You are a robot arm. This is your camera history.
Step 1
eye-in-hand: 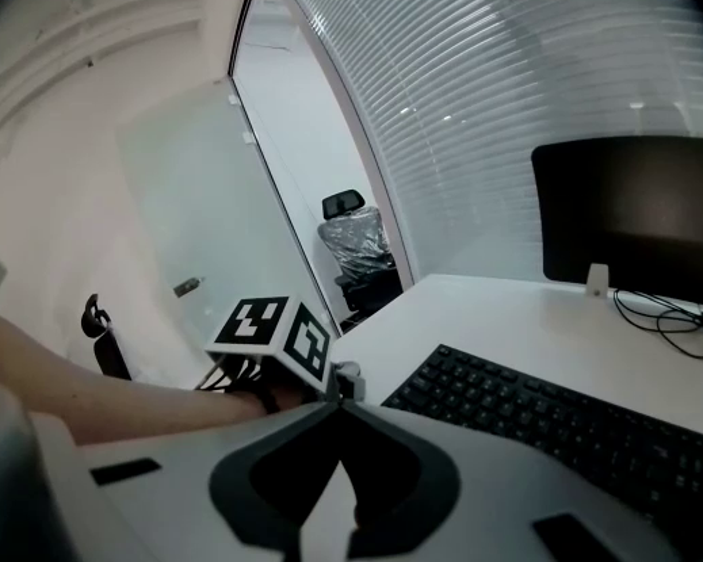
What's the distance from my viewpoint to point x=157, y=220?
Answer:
Approximately 980 mm
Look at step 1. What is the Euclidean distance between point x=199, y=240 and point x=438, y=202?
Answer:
Approximately 1344 mm
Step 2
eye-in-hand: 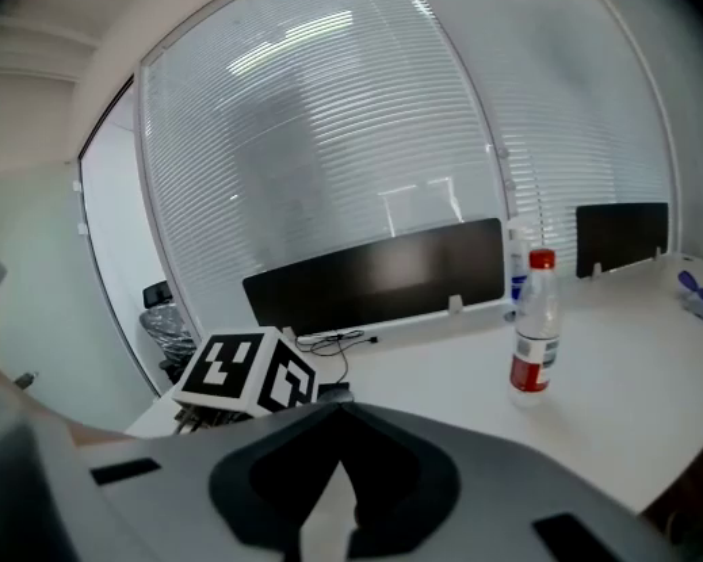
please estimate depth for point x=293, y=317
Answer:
Approximately 635 mm
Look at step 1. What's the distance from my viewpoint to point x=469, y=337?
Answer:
Approximately 297 mm
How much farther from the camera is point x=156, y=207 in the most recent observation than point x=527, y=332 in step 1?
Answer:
399 mm
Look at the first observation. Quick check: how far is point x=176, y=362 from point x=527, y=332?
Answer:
Approximately 1819 mm
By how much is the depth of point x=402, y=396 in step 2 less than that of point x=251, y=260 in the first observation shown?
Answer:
944 mm
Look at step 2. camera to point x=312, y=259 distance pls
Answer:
Approximately 575 mm
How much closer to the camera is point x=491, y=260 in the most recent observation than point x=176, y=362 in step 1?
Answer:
594 mm
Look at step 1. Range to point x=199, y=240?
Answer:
Approximately 1119 mm
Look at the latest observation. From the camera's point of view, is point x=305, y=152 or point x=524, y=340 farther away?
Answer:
Point x=305, y=152
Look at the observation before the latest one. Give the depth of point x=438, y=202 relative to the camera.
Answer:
Approximately 491 mm
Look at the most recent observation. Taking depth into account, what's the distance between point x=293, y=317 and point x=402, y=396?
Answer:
Approximately 424 mm
